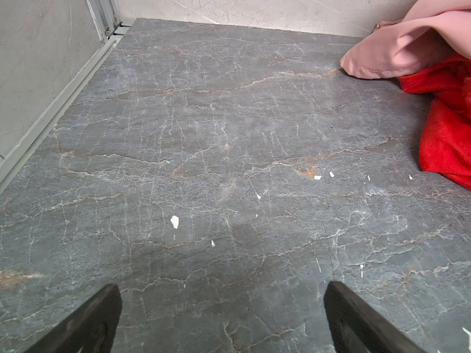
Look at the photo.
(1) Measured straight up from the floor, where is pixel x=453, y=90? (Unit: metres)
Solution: 0.028 m
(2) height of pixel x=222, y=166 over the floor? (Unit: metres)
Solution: 0.000 m
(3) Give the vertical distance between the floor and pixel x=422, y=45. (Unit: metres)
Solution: 0.050 m
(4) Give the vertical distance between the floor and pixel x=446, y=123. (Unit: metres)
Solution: 0.023 m
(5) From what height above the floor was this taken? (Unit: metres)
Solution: 0.155 m
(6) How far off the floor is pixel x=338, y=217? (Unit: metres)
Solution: 0.000 m
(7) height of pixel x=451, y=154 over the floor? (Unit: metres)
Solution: 0.017 m
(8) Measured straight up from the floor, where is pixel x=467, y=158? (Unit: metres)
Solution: 0.021 m
